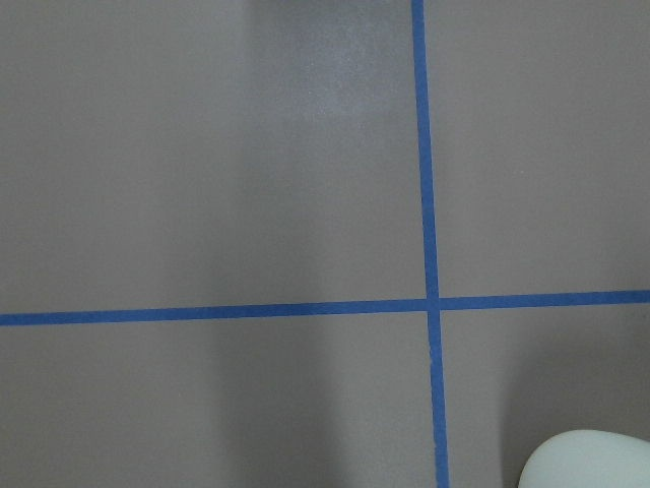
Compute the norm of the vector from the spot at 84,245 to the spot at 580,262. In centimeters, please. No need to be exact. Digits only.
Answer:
41
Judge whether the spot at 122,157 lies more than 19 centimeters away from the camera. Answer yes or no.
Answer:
yes
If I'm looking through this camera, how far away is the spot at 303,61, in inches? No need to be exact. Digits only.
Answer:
16
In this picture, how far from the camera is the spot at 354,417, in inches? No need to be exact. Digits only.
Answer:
15
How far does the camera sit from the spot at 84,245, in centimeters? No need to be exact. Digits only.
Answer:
40
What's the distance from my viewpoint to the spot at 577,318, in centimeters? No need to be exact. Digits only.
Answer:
37
